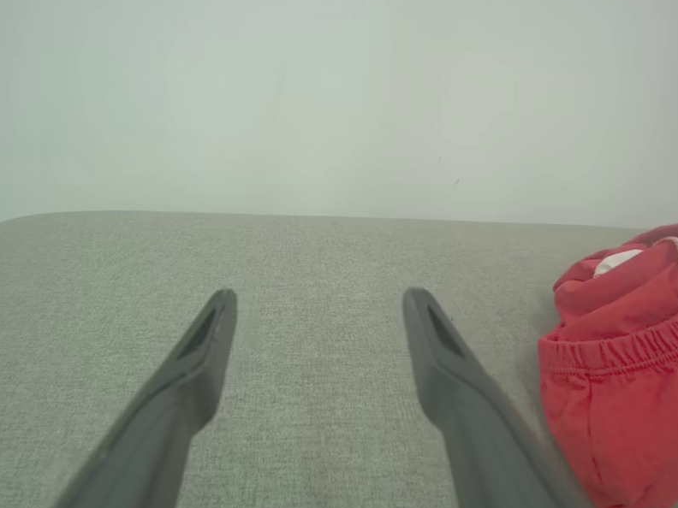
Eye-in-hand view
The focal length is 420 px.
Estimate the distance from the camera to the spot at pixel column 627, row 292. 9.5 inches
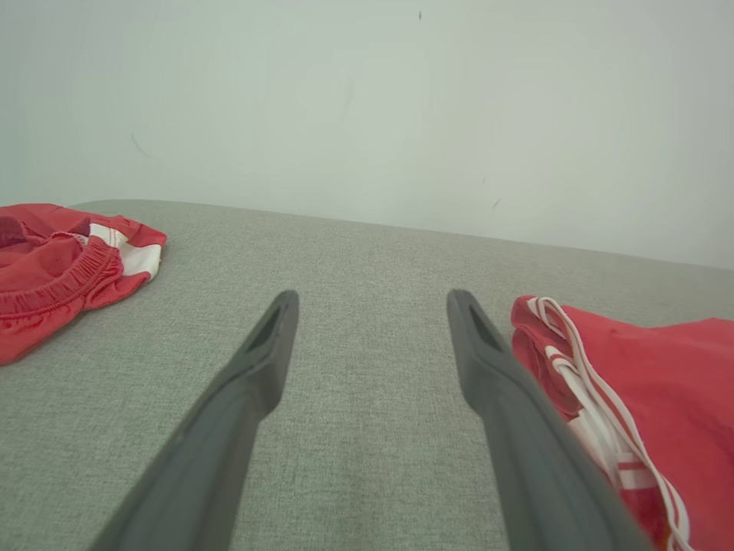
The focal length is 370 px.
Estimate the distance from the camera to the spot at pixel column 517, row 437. 2.5 inches
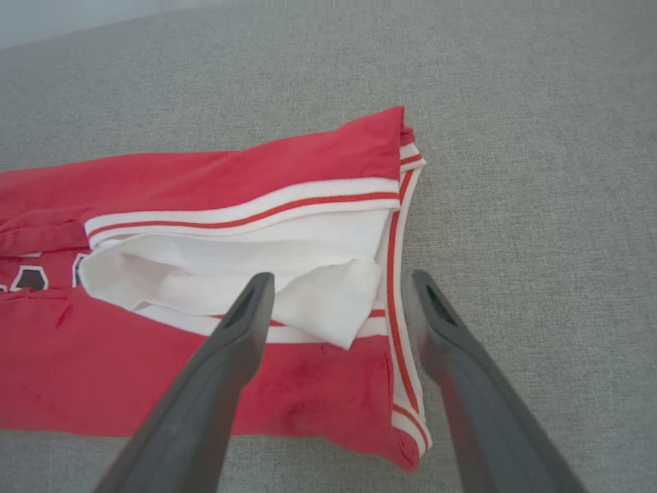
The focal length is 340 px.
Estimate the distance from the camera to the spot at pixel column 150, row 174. 8.6 inches
